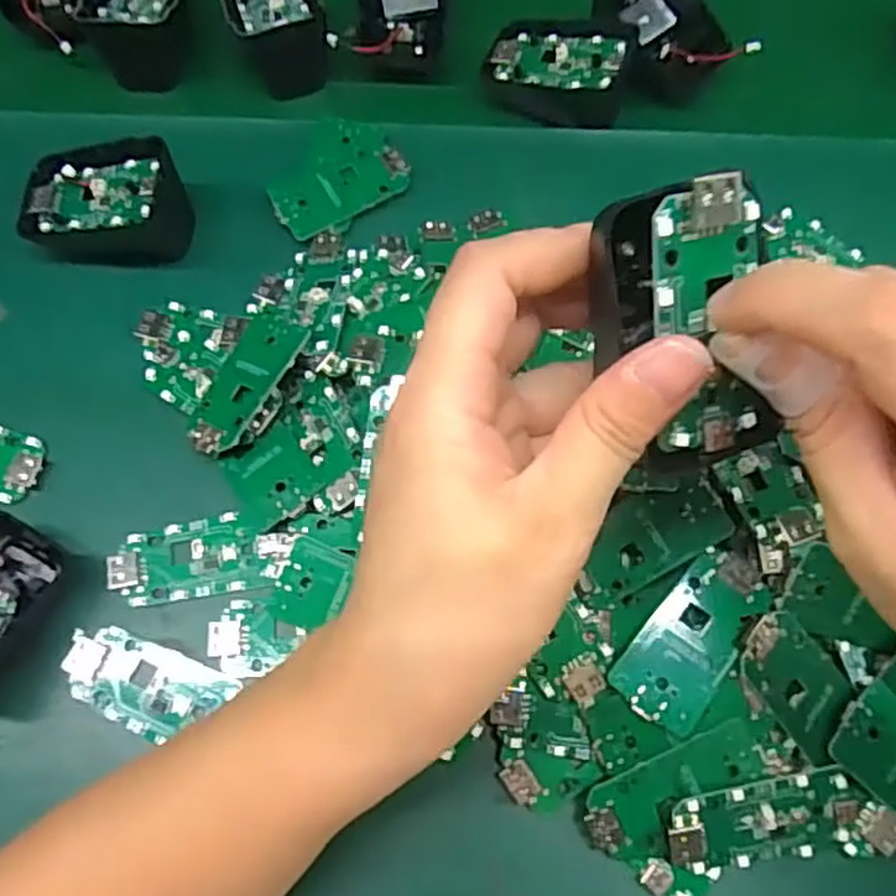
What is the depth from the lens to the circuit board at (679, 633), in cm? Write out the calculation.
Opposite edges: (743, 557), (643, 719)
Real span across the view ≈ 6.6 cm
Span in pixels = √((743 - 643)² + (719 - 557)²) = 190 px
Focal length ≈ 790 px
Distance from the camera = focal length · real span / span in pixels = 790 · 6.6 / 190 = 27.4 cm
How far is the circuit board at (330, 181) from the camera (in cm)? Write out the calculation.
Opposite edges: (275, 216), (395, 147)
Real span across the view ≈ 6.4 cm
Span in pixels = √((395 - 275)² + (216 - 147)²) = 138 px
Distance from the camera = focal length · real span / span in pixels = 790 · 6.4 / 138 = 36.6 cm
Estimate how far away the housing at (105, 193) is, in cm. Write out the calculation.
Opposite edges: (17, 217), (195, 217)
Real span across the view ≈ 7.7 cm
Span in pixels = 195 - 17 = 178 px
Distance from the camera = focal length · real span / span in pixels = 790 · 7.7 / 178 = 34.2 cm
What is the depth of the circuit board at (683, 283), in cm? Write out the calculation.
Opposite edges: (705, 175), (705, 452)
Real span across the view ≈ 6.6 cm
Span in pixels = 452 - 175 = 277 px
Distance from the camera = focal length · real span / span in pixels = 790 · 6.6 / 277 = 18.8 cm
